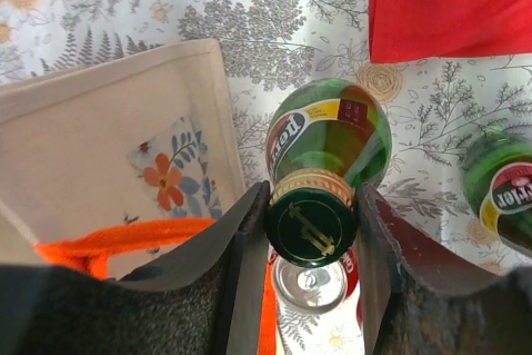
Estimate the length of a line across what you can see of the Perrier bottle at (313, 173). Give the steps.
Real span ≈ 5.1 cm
Edge pixels: (269, 172), (383, 175)
Span in the image = √((383 - 269)² + (175 - 172)²) = 114 px
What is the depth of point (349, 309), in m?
0.427
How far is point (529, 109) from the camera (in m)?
0.358
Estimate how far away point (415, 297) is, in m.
0.063
